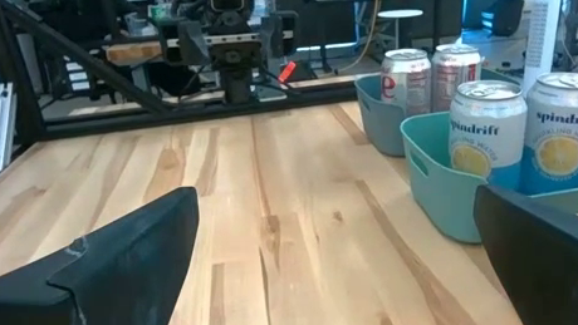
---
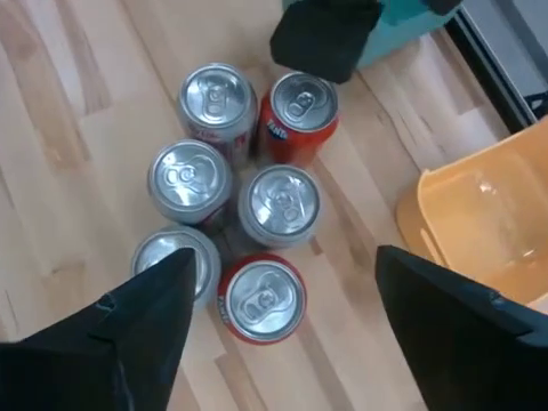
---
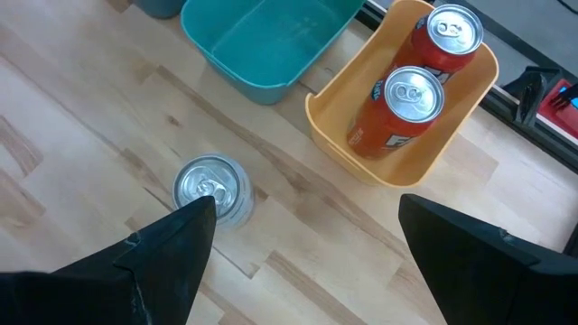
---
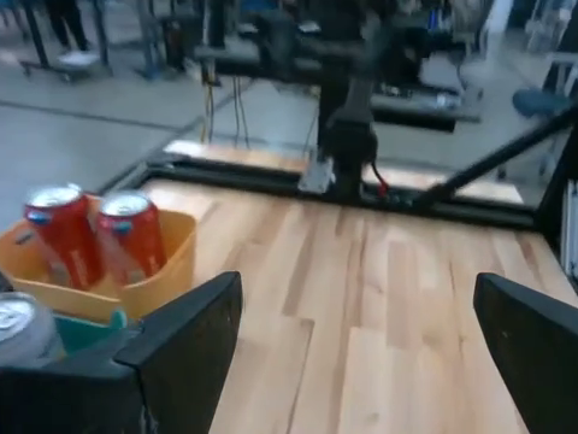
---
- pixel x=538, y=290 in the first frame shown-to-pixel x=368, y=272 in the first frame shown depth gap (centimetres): 26.2
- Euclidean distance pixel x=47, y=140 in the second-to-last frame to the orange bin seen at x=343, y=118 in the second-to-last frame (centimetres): 36.9
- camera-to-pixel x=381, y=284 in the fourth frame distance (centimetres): 53.3
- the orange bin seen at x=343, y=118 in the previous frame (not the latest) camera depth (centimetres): 38.1
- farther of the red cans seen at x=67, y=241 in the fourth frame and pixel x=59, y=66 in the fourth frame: pixel x=59, y=66 in the fourth frame
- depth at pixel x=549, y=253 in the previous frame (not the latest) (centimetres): 6.4
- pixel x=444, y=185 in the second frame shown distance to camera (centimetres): 42.1
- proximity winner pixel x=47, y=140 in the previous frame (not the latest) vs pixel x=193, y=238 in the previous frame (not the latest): pixel x=193, y=238 in the previous frame (not the latest)
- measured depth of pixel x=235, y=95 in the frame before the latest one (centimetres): 38.3
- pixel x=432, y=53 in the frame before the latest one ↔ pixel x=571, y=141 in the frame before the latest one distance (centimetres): 25.4
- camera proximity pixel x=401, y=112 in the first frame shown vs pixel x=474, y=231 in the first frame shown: pixel x=474, y=231 in the first frame shown
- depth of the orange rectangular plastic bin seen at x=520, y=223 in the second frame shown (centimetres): 42.2
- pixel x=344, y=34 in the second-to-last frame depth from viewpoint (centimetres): 41.2
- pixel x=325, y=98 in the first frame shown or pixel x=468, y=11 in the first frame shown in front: pixel x=325, y=98 in the first frame shown
